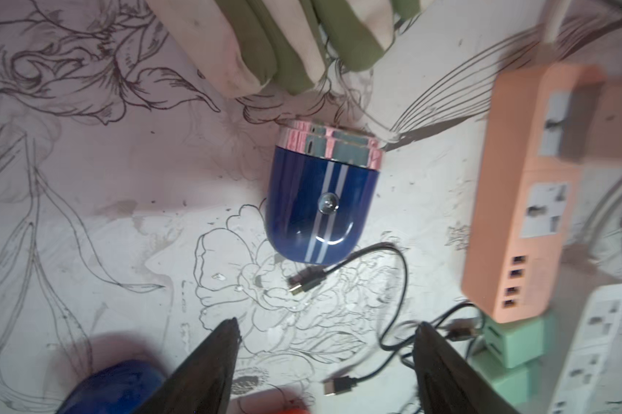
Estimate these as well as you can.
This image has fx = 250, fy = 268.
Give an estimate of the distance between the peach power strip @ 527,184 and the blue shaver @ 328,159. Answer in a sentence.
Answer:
The distance is about 0.130 m.
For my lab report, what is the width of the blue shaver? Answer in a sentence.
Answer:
My estimate is 0.054 m.
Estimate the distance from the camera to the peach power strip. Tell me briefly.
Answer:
Somewhere near 0.153 m.
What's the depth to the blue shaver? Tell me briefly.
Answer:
0.118 m or so.
